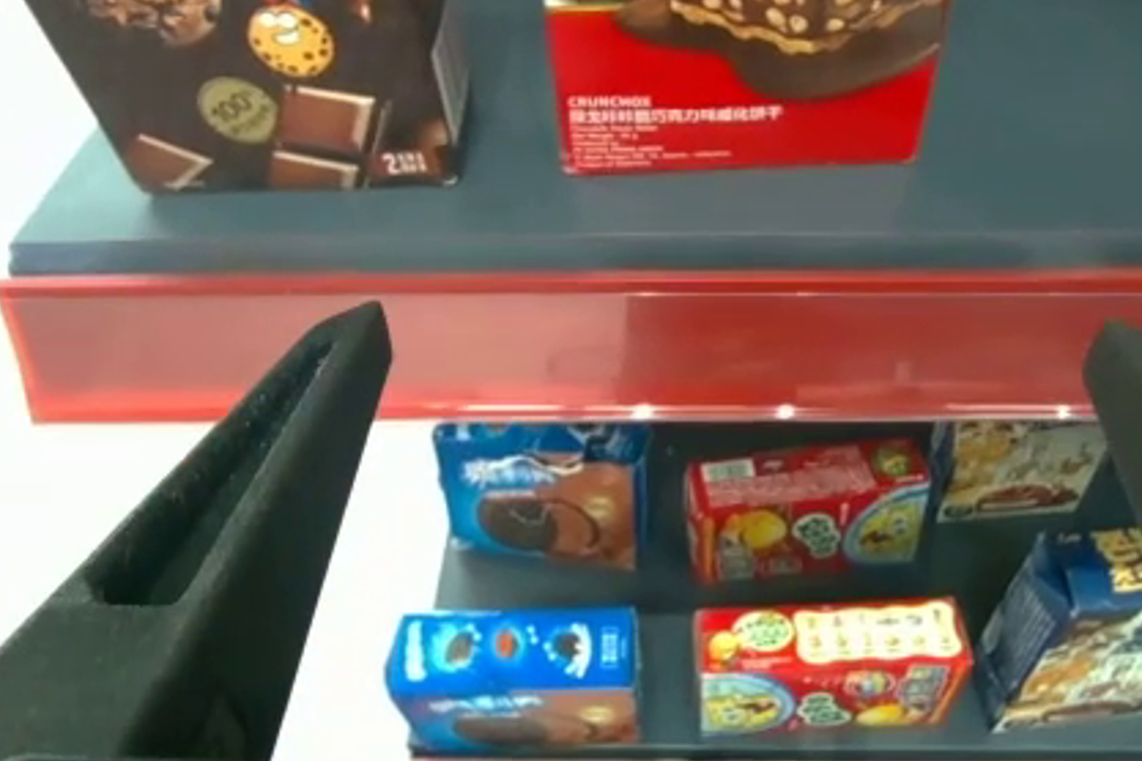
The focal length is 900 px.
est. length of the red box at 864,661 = 15.4 centimeters
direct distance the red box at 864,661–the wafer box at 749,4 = 37.9 centimeters
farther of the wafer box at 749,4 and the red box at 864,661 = the red box
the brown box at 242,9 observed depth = 25.0 centimeters
